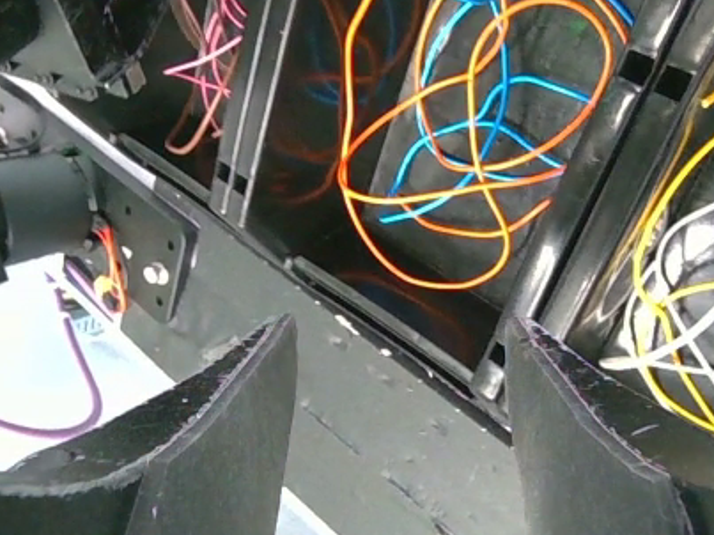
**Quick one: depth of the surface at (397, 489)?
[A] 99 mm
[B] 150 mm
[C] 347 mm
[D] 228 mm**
C

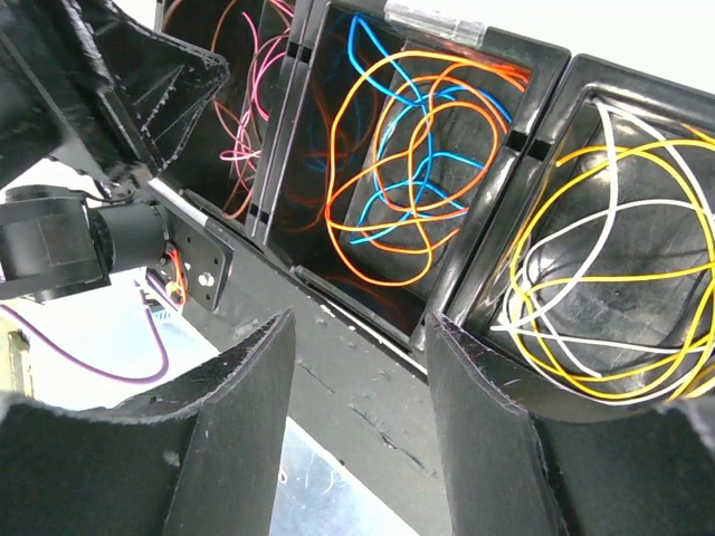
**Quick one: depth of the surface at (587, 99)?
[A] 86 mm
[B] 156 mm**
B

